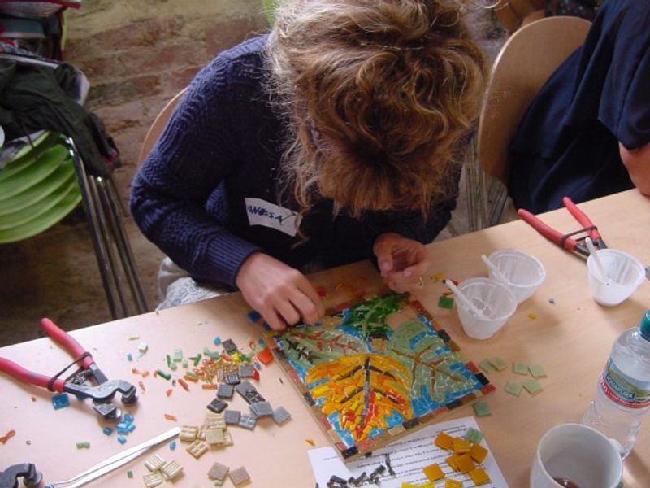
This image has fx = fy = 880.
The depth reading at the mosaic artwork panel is 1032 mm.
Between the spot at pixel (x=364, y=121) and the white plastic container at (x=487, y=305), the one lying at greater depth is the white plastic container at (x=487, y=305).
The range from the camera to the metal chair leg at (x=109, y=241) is 1549 mm.
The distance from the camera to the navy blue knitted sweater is 1210 mm.
